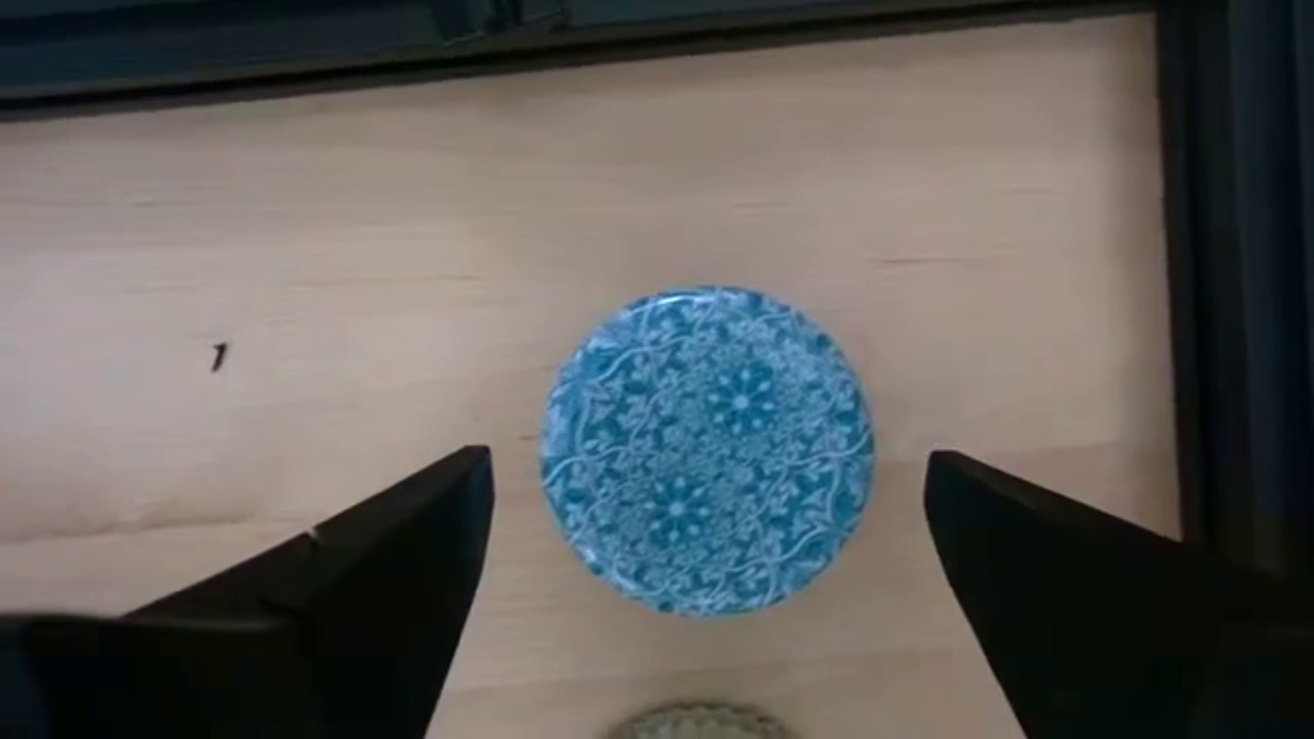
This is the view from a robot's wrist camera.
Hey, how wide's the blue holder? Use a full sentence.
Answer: The span of the blue holder from edge to edge is 6.0cm.
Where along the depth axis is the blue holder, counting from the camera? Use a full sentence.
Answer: From the lens, the blue holder is about 12.2cm away.
